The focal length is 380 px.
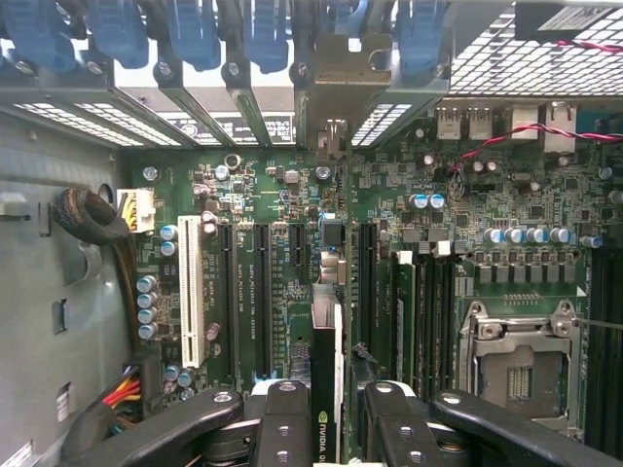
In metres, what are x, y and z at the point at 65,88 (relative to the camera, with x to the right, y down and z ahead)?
(-0.073, -0.045, 0.113)

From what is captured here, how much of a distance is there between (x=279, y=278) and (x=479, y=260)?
0.120 meters

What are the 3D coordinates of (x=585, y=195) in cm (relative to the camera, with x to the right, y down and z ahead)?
(16.7, -2.6, 23.0)

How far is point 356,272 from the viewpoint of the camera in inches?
8.91

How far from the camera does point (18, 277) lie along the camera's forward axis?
0.467ft

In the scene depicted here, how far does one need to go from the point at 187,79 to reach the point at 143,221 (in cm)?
11.4

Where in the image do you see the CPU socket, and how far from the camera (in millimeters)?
[521, 366], 233 millimeters

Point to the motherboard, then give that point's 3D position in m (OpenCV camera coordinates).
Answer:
(293, 194), at (-0.010, -0.026, 0.225)

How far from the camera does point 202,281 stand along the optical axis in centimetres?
22.5

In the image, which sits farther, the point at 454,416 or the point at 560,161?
the point at 560,161

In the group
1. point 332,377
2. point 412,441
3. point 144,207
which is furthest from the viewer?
point 144,207

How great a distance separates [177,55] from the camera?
4.08 inches

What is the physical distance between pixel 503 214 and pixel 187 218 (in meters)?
0.185

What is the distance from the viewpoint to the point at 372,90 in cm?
11.7

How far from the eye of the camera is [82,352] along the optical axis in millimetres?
183

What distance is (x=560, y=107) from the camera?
196 millimetres

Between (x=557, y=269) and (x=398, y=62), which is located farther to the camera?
(x=557, y=269)

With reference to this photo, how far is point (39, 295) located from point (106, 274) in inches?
2.11

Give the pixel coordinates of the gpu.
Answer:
(327, 356)

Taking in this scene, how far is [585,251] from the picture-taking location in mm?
232

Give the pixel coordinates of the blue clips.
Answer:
(195, 28)
